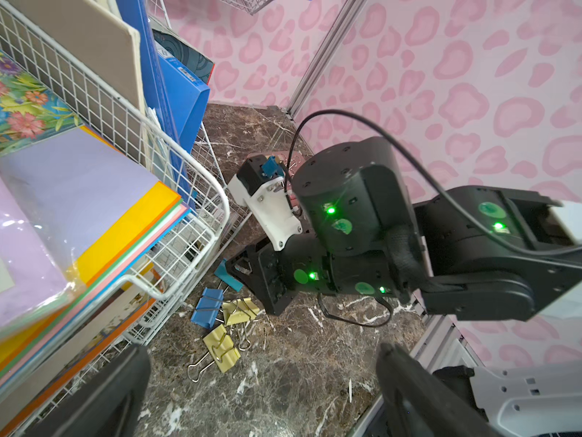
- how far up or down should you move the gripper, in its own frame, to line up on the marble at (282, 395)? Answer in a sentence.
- Move the gripper 28.7 cm down.
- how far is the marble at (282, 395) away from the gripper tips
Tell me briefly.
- About 32.3 cm from the marble at (282, 395).
